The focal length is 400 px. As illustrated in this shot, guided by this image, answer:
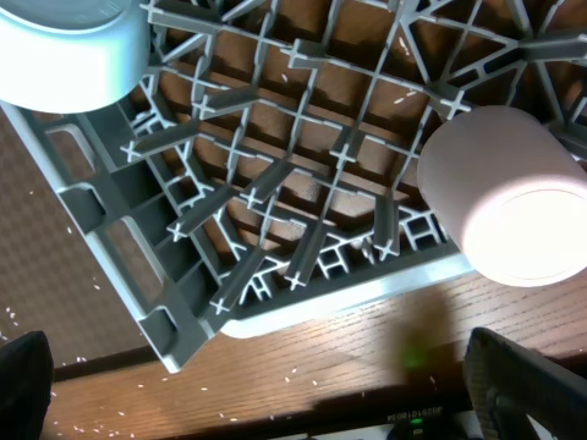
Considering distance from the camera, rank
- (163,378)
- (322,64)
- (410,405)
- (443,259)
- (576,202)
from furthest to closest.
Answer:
1. (163,378)
2. (410,405)
3. (443,259)
4. (322,64)
5. (576,202)

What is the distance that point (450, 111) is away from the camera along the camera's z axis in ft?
0.58

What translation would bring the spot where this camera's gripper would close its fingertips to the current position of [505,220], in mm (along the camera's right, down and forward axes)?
(97, -34, 79)

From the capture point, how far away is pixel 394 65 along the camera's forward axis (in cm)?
25.4

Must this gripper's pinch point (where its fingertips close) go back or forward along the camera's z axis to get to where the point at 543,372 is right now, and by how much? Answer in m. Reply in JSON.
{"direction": "back", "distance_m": 0.022}

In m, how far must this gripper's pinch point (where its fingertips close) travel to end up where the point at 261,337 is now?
0.28

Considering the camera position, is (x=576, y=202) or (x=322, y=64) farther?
(x=322, y=64)

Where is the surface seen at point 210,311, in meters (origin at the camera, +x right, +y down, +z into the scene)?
(-0.065, 0.071, 0.305)

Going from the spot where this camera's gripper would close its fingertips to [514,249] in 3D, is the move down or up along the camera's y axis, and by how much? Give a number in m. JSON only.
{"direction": "up", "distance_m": 0.021}

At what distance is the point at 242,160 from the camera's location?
0.30m

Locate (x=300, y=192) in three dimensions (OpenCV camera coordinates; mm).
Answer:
(4, -21, 301)

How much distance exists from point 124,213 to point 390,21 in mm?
212

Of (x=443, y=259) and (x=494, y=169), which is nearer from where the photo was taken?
(x=494, y=169)

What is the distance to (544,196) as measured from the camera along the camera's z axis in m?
0.17

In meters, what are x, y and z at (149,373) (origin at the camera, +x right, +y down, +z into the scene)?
(-0.154, 0.164, 0.412)

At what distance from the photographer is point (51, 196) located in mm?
353

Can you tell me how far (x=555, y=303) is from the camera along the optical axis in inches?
11.57

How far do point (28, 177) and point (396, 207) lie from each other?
32.7 centimetres

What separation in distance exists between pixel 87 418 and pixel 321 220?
404mm

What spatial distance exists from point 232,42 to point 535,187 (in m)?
0.21

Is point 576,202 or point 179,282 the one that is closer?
point 576,202

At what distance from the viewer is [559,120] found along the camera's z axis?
0.24 metres

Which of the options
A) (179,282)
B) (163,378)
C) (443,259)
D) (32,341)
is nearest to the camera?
(32,341)

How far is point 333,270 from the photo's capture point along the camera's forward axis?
30.7cm

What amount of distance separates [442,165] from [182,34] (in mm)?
194

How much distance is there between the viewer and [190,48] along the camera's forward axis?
0.27 meters

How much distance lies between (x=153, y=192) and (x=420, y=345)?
0.807 feet
